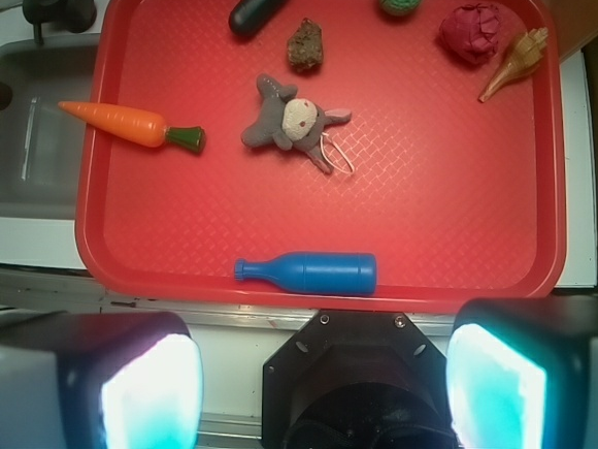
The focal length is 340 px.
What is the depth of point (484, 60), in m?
0.29
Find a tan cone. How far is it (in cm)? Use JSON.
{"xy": [515, 62], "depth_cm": 28.4}
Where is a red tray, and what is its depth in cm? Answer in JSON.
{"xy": [444, 223], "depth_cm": 28.7}
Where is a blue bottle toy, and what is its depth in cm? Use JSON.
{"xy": [308, 270], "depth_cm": 25.8}
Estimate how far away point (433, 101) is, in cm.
29.6
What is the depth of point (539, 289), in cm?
27.0
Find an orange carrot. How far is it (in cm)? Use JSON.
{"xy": [130, 125], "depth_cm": 27.8}
